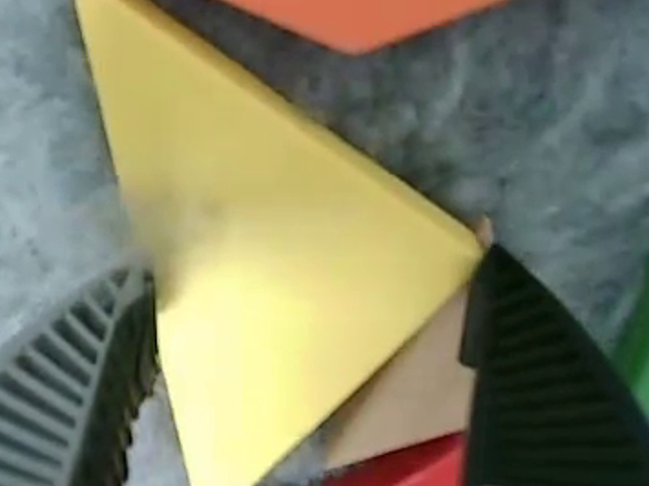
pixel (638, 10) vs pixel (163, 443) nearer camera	pixel (638, 10)
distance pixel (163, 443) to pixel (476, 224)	59mm
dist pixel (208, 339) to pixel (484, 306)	38mm
